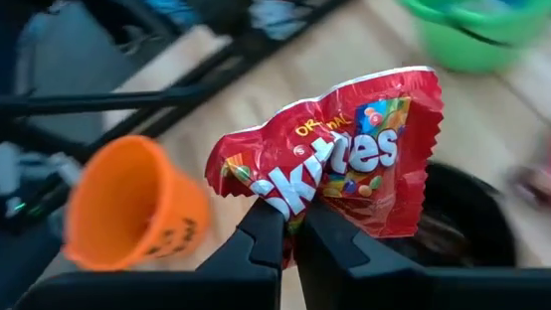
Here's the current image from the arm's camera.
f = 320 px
So how far away from us is the black cup at 465,227 in this picture in centimetres? A rough figure will do.
Roughly 30 cm.
I'd like the distance from the camera to the surface at 412,176. I need it in centimetres. A rough figure will do.
It's roughly 10 cm from the lens.
Need the closer of the surface at 103,71 and the surface at 405,212 to the camera.
I'd say the surface at 405,212.
How far into the scene is the surface at 330,41, counting from the camera in centimetres? A rough figure will do.
It's roughly 49 cm from the lens.
Find the distance between the surface at 149,99 and the camera. I need it in centimetres. A rough figure will do.
About 51 cm.
distance from the black cup at 465,227 to the surface at 215,139 in centimetres? A rough figure will do.
Straight line: 37 cm.
Camera-to-surface at 215,139 range in centimetres? A rough figure will do.
About 53 cm from the camera.
Is the camera more than 30 cm away from the surface at 327,33? (Y/N)
Y.
